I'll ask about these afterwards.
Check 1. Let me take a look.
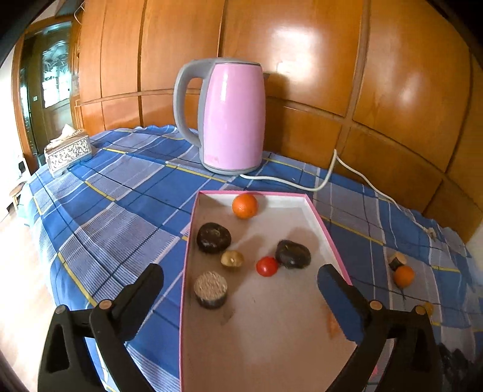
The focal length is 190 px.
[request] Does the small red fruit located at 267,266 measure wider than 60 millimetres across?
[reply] No
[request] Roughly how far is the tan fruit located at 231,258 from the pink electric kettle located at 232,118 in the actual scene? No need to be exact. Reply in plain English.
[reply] The straight-line distance between the tan fruit located at 231,258 and the pink electric kettle located at 232,118 is 255 millimetres.
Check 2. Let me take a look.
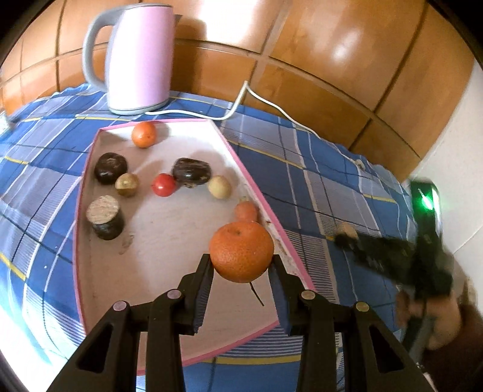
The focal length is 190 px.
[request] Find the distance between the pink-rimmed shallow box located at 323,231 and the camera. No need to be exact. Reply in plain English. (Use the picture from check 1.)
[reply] The distance from the camera to the pink-rimmed shallow box located at 323,231 comes out to 250 millimetres.
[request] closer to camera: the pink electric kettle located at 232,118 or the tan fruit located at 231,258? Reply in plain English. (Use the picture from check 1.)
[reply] Of the pink electric kettle located at 232,118 and the tan fruit located at 231,258, nearest the camera position is the tan fruit.
